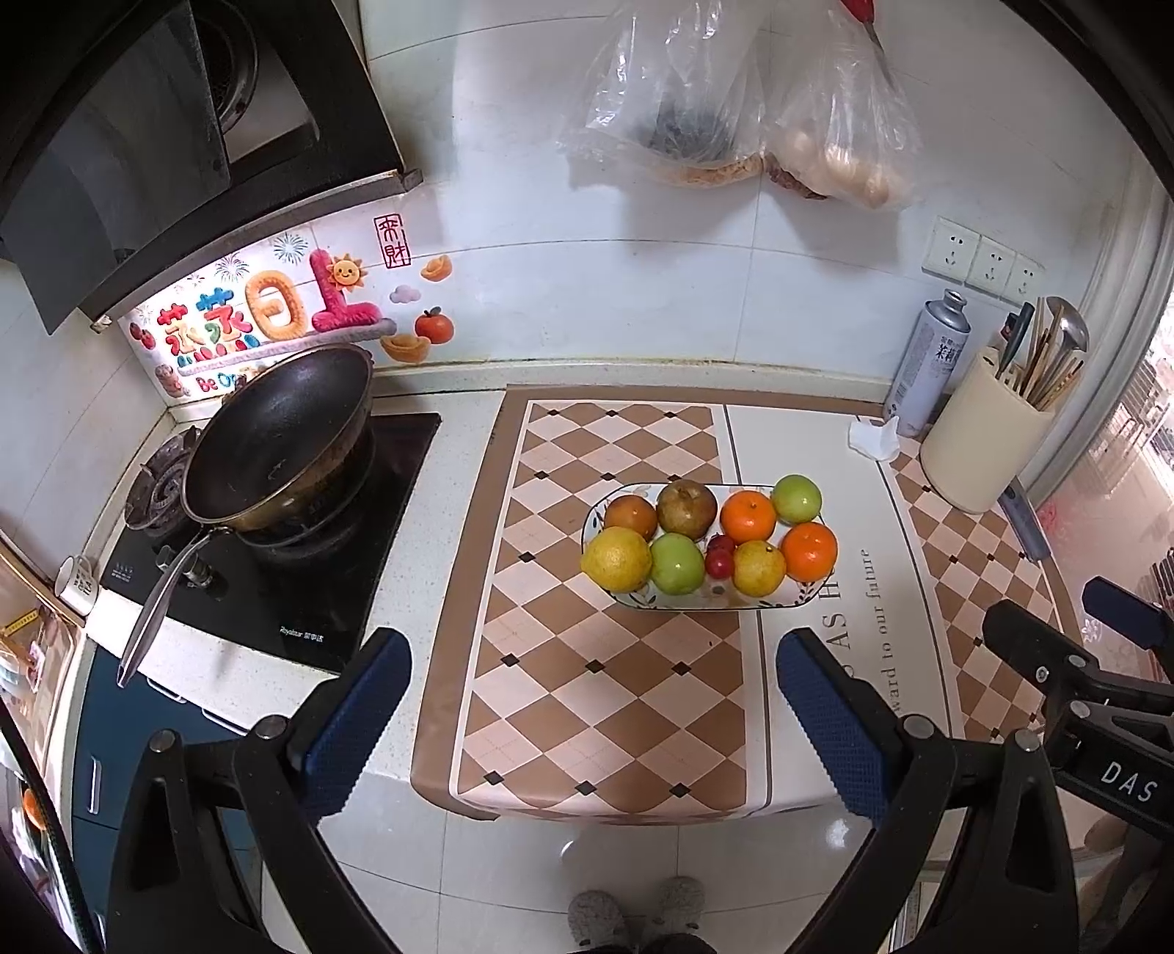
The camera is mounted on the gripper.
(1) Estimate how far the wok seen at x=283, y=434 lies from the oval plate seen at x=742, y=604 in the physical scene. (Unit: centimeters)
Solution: I get 64.9 centimeters.
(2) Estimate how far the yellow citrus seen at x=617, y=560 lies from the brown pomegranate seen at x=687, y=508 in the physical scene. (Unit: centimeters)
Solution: I get 9.9 centimeters.
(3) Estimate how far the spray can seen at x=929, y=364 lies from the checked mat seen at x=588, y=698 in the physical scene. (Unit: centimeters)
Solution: I get 62.6 centimeters.
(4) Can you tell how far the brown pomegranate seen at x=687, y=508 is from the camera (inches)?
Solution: Depth: 17.7 inches.
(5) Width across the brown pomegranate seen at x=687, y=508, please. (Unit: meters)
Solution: Around 0.065 meters, I'd say.
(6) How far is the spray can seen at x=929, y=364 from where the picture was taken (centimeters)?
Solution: The depth is 49.0 centimeters.
